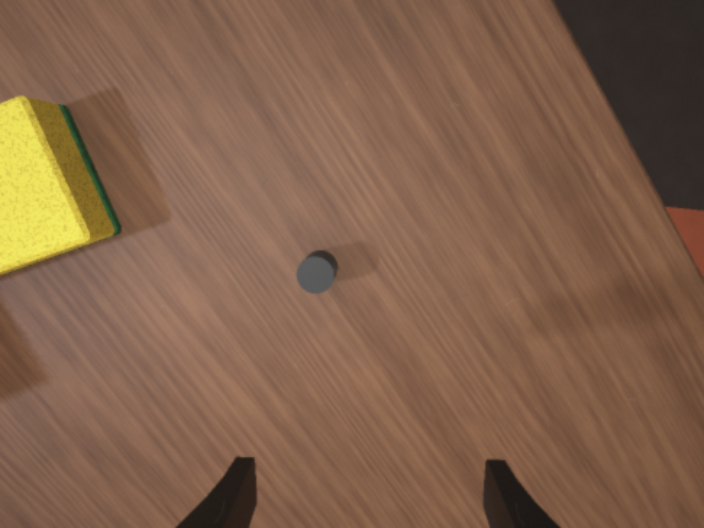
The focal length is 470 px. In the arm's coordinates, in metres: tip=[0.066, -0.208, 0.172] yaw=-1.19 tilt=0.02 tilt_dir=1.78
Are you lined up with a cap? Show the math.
Cap: at (317, 272)
Going straight down, the gripper lands at: (374, 353)
Offset right in the image: about -0.026 m
Offset up in the image: about 0.046 m
Image right, in the arm's axes = (cos(yaw), sin(yaw)) = (cos(-1.19), sin(-1.19)) = (0.372, -0.928)
Image up, in the arm's axes = (-sin(yaw), cos(yaw)) = (0.928, 0.372)
Move = offset right * image right + offset up * image up = -0.026 * (0.372, -0.928) + 0.046 * (0.928, 0.372) = (0.033, 0.041) m
New position = tip + move = (0.066, -0.208) + (0.033, 0.041) = (0.099, -0.167) m
Length of the move = sqrt(0.033^2 + 0.041^2) = 0.053 m
Lined up (within 0.02 m)? 0.053 >= 0.02, so no
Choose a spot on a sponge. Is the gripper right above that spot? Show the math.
Sponge: at (25, 190)
Going straight down, the gripper lands at: (374, 353)
Offset right in the image: about -0.149 m
Offset up in the image: about 0.083 m
Image right, in the arm's axes = (cos(yaw), sin(yaw)) = (cos(-1.19), sin(-1.19)) = (0.372, -0.928)
Image up, in the arm's axes = (-sin(yaw), cos(yaw)) = (0.928, 0.372)
Move = offset right * image right + offset up * image up = -0.149 * (0.372, -0.928) + 0.083 * (0.928, 0.372) = (0.022, 0.169) m
New position = tip + move = (0.066, -0.208) + (0.022, 0.169) = (0.088, -0.039) m
Length of the move = sqrt(0.022^2 + 0.169^2) = 0.170 m
Lined up (within 0.02 m)? 0.170 >= 0.02, so no
